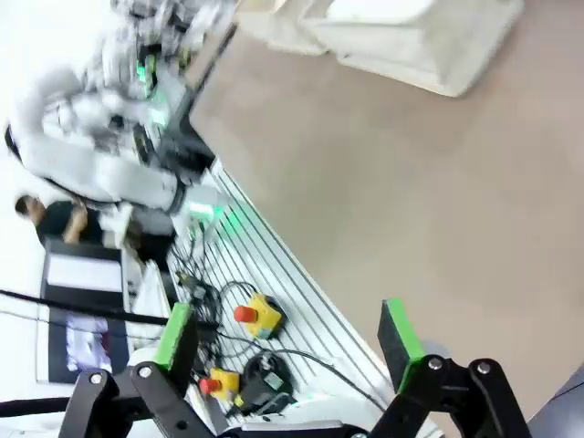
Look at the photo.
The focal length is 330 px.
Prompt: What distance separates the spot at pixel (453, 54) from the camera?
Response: about 32.8 cm

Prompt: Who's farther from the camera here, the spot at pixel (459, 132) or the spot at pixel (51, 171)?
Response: the spot at pixel (51, 171)

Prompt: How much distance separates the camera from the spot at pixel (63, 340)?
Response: about 80.1 cm

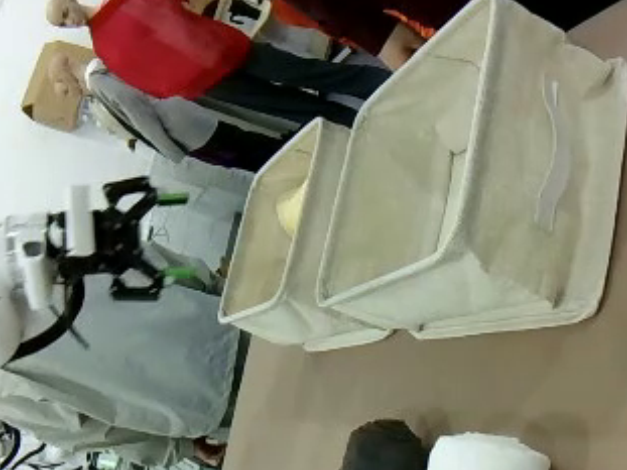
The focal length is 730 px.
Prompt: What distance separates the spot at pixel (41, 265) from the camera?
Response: about 77.8 cm

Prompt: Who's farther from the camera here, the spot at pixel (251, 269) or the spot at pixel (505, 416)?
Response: the spot at pixel (251, 269)

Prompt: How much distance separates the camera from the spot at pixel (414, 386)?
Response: about 71.4 cm

